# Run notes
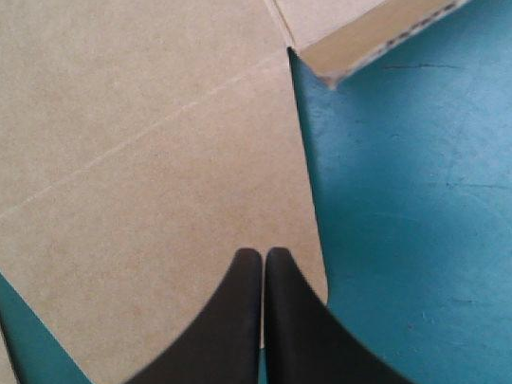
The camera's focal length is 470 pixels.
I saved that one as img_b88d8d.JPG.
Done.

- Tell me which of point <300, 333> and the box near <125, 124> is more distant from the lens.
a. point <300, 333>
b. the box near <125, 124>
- b
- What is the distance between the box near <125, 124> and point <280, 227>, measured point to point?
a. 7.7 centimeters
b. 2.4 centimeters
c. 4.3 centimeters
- a
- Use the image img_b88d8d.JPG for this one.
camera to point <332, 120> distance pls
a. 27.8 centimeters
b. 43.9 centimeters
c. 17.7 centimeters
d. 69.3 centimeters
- c
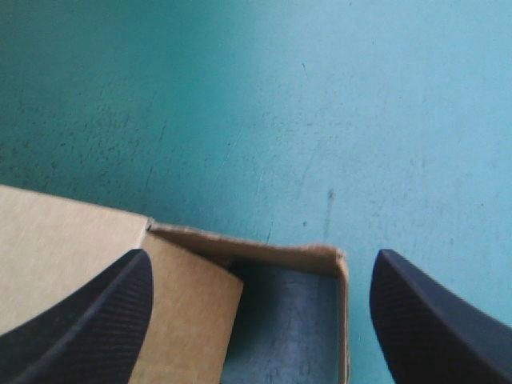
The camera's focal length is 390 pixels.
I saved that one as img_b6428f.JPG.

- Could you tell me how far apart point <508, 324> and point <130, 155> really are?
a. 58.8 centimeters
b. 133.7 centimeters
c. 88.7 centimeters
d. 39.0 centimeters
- d
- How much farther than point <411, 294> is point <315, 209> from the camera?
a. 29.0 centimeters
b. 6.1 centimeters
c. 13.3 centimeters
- a
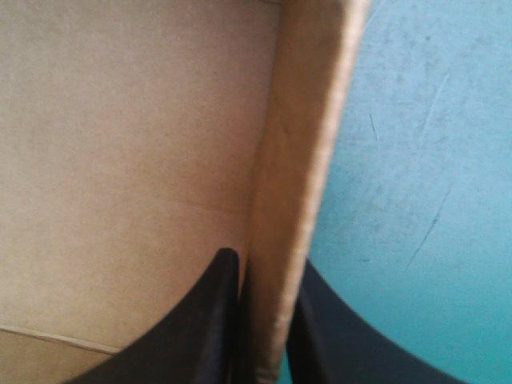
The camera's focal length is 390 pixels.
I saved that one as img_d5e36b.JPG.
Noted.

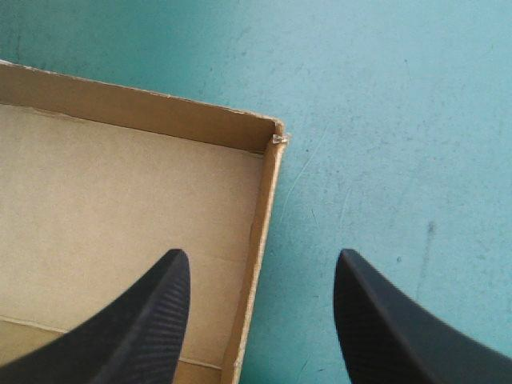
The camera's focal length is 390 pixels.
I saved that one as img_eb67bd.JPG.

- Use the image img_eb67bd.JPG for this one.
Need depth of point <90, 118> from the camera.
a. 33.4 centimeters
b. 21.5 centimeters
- a
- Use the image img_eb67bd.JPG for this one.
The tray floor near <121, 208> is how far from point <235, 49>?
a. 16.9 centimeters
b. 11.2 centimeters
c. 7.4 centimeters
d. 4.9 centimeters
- a
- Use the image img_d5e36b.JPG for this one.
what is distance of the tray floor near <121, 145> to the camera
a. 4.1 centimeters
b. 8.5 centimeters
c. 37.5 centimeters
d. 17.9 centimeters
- d
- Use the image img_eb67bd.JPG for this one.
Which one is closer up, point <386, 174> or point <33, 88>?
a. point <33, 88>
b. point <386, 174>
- a
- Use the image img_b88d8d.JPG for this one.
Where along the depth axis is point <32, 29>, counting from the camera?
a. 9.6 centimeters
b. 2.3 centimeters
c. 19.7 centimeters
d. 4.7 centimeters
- c
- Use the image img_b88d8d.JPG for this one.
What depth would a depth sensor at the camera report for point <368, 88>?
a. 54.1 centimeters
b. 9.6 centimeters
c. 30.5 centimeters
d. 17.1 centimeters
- d
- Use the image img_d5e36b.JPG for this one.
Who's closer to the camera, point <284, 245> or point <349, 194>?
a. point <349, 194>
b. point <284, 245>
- b
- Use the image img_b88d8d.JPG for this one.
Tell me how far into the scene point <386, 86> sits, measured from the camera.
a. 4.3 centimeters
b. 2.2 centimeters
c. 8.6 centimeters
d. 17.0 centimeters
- d
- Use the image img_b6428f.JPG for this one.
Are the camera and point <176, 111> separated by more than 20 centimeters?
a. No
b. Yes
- b
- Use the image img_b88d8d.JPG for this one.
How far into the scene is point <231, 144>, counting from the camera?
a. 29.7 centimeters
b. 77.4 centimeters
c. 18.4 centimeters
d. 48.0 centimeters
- c
